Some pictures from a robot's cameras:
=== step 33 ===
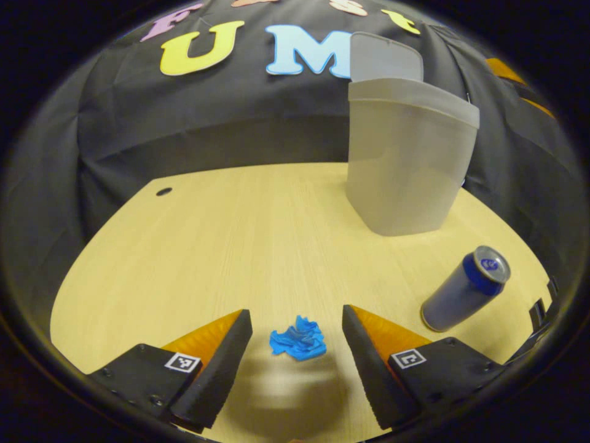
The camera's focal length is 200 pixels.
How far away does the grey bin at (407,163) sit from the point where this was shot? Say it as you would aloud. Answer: Two hundred fifty-nine millimetres.
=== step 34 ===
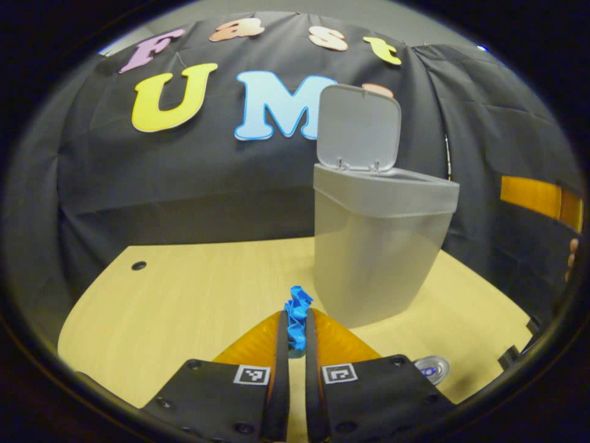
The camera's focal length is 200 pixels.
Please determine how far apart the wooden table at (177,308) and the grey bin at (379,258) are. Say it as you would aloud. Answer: Four hundred forty-seven millimetres.
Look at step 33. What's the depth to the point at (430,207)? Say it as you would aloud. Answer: Three hundred sixteen millimetres.
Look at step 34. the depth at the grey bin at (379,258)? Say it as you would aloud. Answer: Two hundred sixty millimetres.
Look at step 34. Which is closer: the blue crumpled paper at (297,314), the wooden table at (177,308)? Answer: The blue crumpled paper.
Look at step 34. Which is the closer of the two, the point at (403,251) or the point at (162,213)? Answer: The point at (403,251).
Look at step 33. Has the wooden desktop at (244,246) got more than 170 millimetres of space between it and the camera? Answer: Yes.
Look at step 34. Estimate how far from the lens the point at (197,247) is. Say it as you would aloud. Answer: Six hundred fifty-seven millimetres.
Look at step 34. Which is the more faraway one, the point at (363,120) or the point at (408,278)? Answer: The point at (363,120).
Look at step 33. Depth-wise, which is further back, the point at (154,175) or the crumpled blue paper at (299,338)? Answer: The point at (154,175).
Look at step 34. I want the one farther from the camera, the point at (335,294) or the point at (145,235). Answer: The point at (145,235).
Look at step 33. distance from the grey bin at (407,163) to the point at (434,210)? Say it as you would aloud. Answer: One hundred forty-three millimetres.
